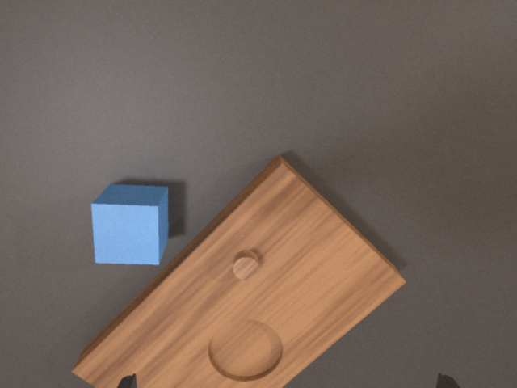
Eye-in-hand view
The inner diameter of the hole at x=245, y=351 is 4 cm.
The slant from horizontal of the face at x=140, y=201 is 89 deg.
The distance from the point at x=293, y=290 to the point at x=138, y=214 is 8 cm.
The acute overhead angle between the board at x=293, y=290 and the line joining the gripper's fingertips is 46 deg.
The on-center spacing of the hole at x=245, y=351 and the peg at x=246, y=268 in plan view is 5 cm.
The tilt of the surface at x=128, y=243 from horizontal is 0 deg.
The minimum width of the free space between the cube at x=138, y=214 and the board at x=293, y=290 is 1 cm.
